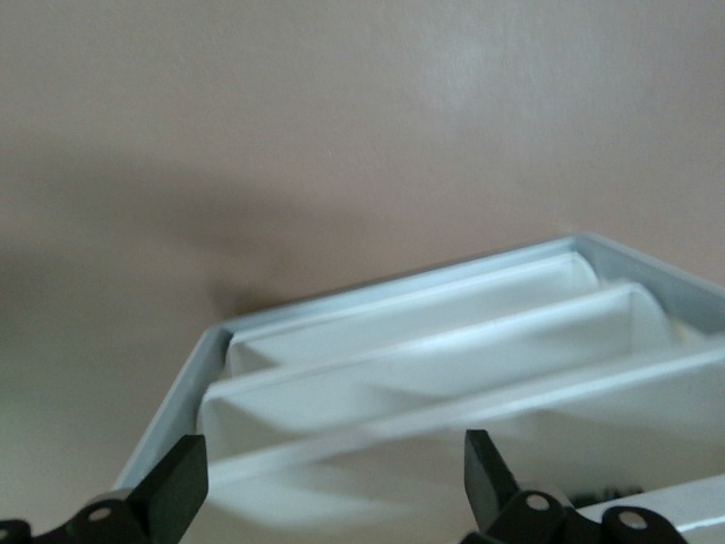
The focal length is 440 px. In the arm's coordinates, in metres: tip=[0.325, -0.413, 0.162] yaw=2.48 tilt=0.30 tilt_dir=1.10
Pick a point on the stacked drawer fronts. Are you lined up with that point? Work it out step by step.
Stacked drawer fronts: pixel (431, 362)
Spot straight below the gripper: (337, 277)
Offset right in the picture ≈ 0.050 m
Offset up in the picture ≈ -0.013 m
Picture right, in the arm's axes = (cos(yaw), sin(yaw)) = (cos(2.48), sin(2.48)) = (-0.789, 0.614)
Picture up, in the arm's axes = (-sin(yaw), cos(yaw)) = (-0.614, -0.789)
Move = offset right · picture right + offset up · picture up = 0.050 · (-0.789, 0.614) + (-0.013) · (-0.614, -0.789) = (-0.031, 0.041) m
Goal = tip + move = (0.325, -0.413) + (-0.031, 0.041) = (0.294, -0.372) m
Length of the move = √((-0.031)² + 0.041²) = 0.051 m
Lined up (within 0.02 m)? 0.051 ≥ 0.02, so no
